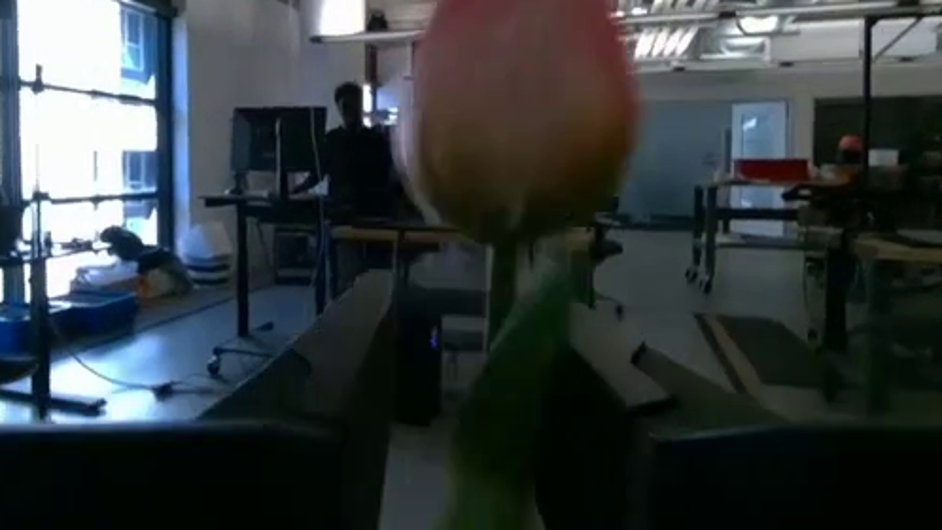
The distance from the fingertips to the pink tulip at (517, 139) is 4.1 cm.
